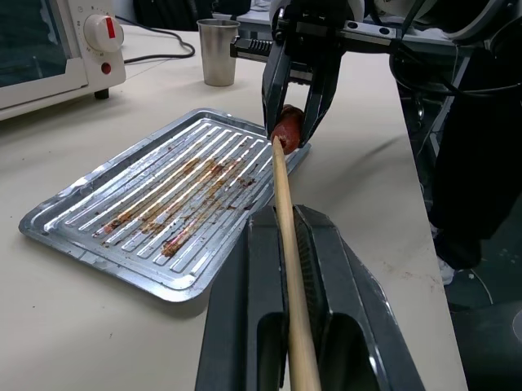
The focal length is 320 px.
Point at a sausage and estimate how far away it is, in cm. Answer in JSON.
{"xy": [287, 129], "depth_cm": 18.8}
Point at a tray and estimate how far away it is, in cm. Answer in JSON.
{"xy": [157, 217], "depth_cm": 23.3}
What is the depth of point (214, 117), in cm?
36.8
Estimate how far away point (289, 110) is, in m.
0.206
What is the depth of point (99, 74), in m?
0.381
